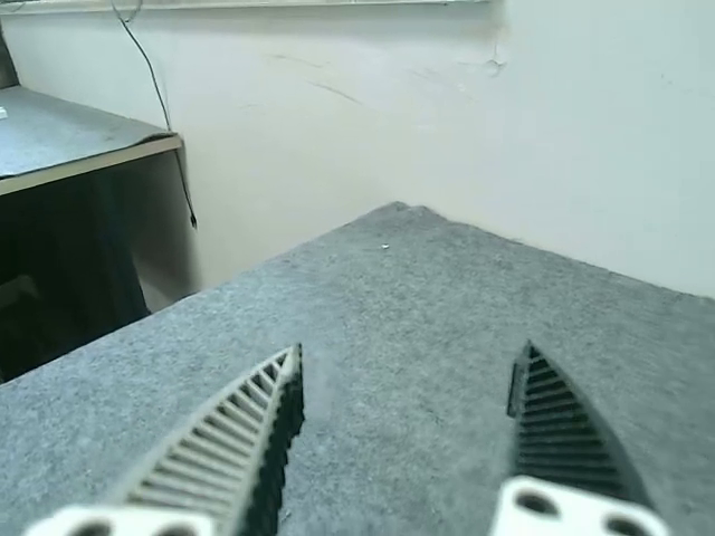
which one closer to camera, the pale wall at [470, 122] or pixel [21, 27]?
the pale wall at [470, 122]
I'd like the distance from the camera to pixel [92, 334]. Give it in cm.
130.5 cm
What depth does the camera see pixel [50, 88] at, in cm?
154.1 cm
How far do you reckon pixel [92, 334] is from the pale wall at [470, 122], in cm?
114.8 cm
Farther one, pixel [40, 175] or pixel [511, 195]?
pixel [40, 175]
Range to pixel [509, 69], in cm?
50.3 cm
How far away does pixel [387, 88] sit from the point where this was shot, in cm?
62.0 cm
